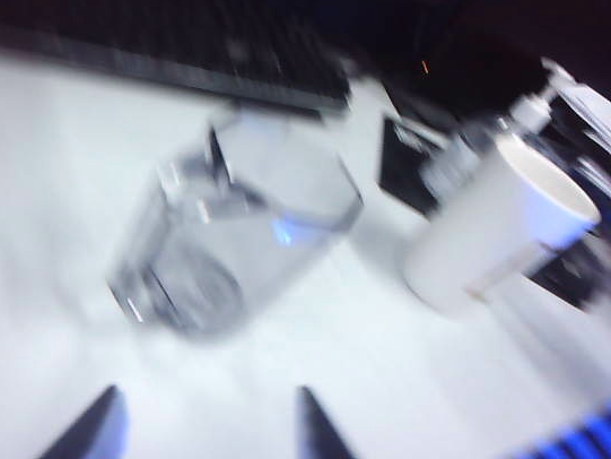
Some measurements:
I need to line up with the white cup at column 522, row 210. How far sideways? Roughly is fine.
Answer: 17 centimeters to the right
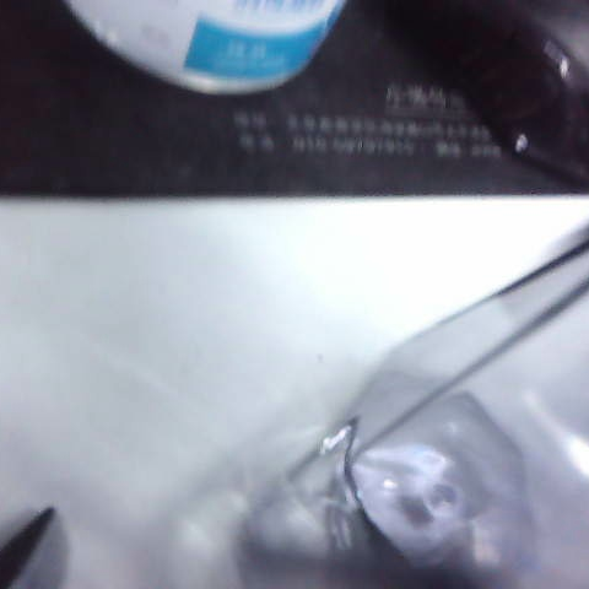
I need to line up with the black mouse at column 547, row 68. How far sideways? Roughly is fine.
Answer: 10 centimeters to the right
